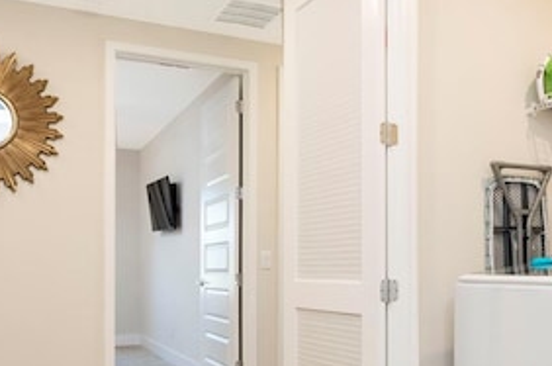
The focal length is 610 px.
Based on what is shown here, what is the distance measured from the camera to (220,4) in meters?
3.86

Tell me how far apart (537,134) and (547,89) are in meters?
0.21

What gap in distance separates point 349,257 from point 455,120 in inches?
28.5

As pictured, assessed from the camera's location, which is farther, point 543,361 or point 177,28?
point 177,28

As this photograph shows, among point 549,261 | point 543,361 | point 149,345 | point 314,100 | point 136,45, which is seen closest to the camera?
point 543,361

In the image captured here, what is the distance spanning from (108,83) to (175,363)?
3.26 metres

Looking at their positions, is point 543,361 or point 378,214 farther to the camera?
point 378,214

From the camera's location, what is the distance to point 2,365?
135 inches

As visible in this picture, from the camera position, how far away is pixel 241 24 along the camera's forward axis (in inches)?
164

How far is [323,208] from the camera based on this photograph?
267 centimetres

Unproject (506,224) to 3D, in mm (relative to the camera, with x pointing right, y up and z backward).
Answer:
(1000, -186, -2628)

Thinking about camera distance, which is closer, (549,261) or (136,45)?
(549,261)

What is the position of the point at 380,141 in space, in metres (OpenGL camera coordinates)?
(0.40, 0.15, -2.38)

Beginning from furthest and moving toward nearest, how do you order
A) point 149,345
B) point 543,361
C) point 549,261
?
point 149,345 > point 549,261 > point 543,361

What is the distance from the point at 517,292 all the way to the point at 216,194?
10.5 feet

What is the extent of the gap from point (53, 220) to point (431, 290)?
2.33 metres

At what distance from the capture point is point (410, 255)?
2.31 m

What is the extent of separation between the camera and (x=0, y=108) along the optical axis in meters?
3.63

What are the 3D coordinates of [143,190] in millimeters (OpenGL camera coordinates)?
(-1697, -133, -7920)

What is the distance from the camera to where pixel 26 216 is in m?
3.61

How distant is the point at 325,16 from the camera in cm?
277

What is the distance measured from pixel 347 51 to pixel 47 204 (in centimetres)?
208

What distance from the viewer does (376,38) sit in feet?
8.02
